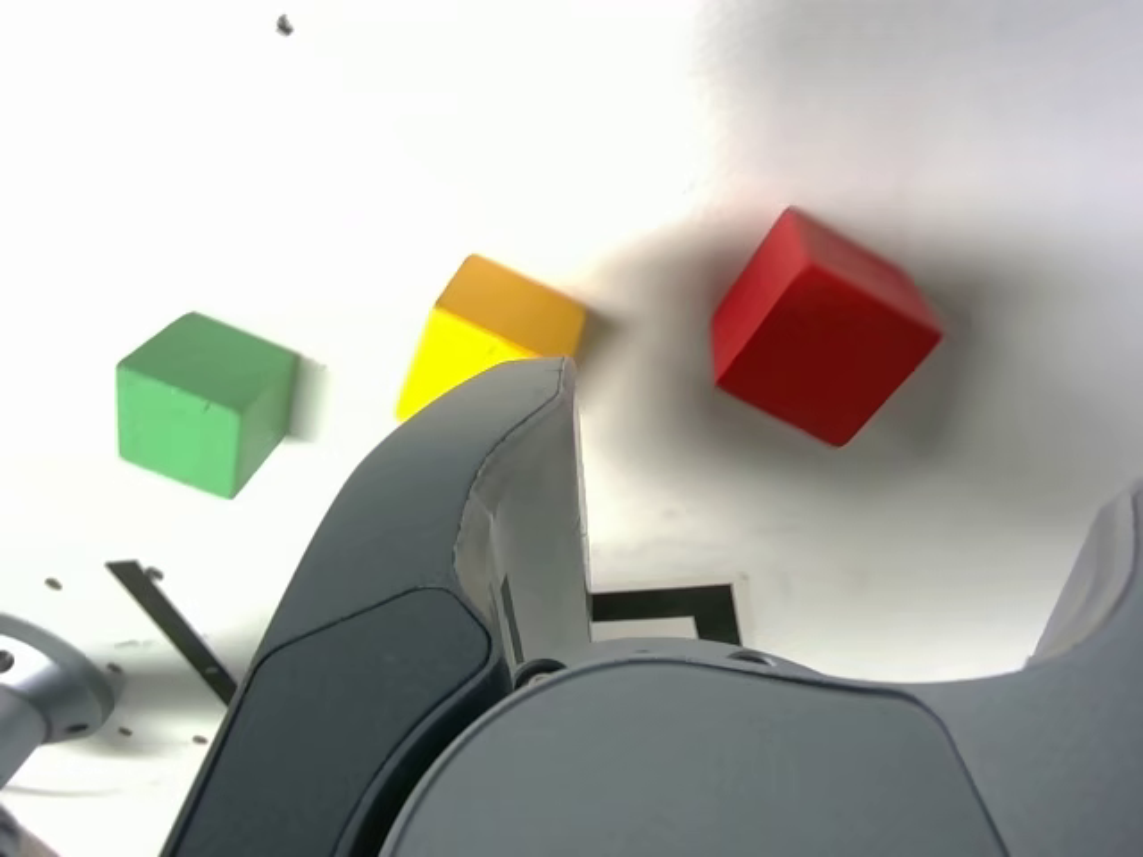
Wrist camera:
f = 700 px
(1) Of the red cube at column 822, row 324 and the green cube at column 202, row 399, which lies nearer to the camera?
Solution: The red cube.
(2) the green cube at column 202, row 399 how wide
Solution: Approximately 0.060 metres.
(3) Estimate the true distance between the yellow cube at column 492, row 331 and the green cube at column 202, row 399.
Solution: Approximately 0.096 metres.
